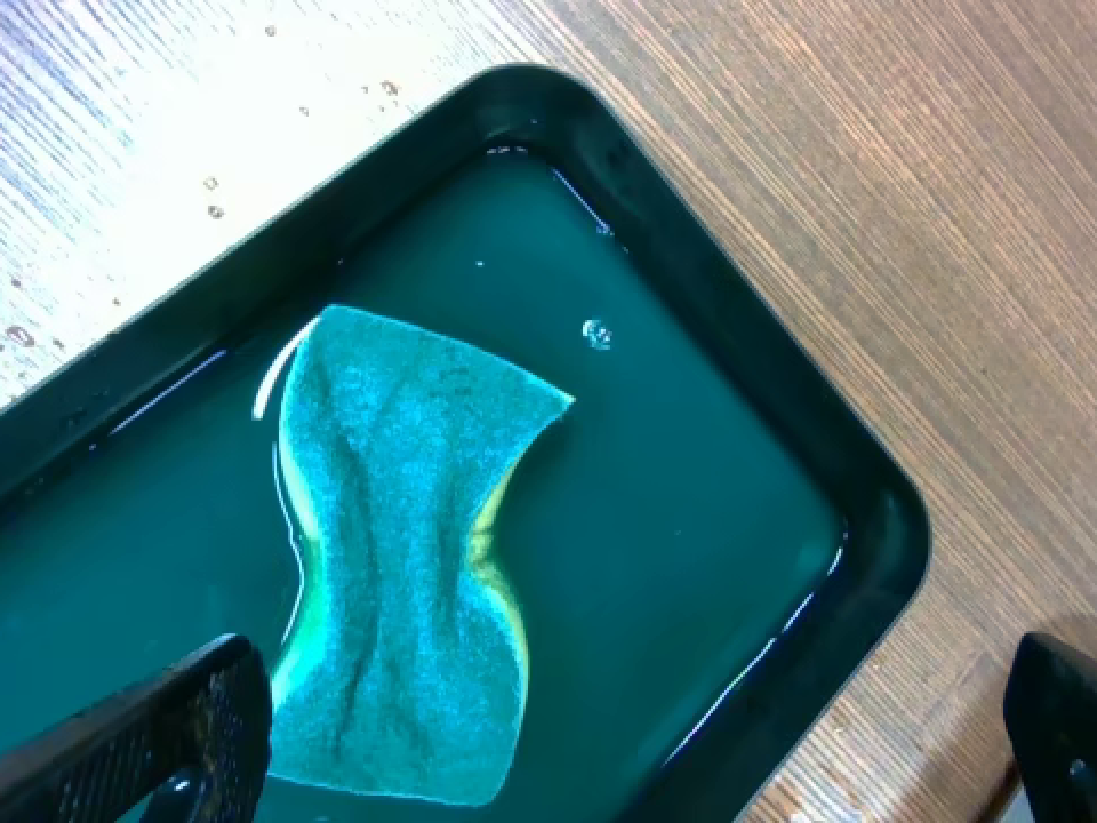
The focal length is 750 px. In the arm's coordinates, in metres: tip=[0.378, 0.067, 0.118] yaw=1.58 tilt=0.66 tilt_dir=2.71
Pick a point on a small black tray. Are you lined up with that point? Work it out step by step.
Small black tray: at (524, 106)
Spot straight below the gripper: (511, 593)
Error right in the image ≈ 0.000 m
Error up in the image ≈ 0.133 m
Image right, in the arm's axes = (cos(yaw), sin(yaw)) = (cos(1.58), sin(1.58)) = (-0.009, 1.000)
Image up, in the arm's axes = (-sin(yaw), cos(yaw)) = (-1.000, -0.009)
Move = error right × image right + error up × image up = 0.000 × (-0.009, 1.000) + 0.133 × (-1.000, -0.009) = (-0.133, -0.001) m
New position = tip + move = (0.378, 0.067) + (-0.133, -0.001) = (0.245, 0.066) m
Distance to move = √((-0.133)² + (-0.001)²) = 0.133 m
Lined up (within 0.02 m)? 0.133 ≥ 0.02, so no
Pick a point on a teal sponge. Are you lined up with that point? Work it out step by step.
Teal sponge: at (417, 414)
Spot straight below the gripper: (511, 593)
Error right in the image ≈ -0.025 m
Error up in the image ≈ 0.043 m
Image right, in the arm's axes = (cos(yaw), sin(yaw)) = (cos(1.58), sin(1.58)) = (-0.009, 1.000)
Image up, in the arm's axes = (-sin(yaw), cos(yaw)) = (-1.000, -0.009)
Move = error right × image right + error up × image up = -0.025 × (-0.009, 1.000) + 0.043 × (-1.000, -0.009) = (-0.043, -0.025) m
New position = tip + move = (0.378, 0.067) + (-0.043, -0.025) = (0.335, 0.042) m
Distance to move = √((-0.043)² + (-0.025)²) = 0.050 m
Lined up (within 0.02 m)? 0.050 ≥ 0.02, so no
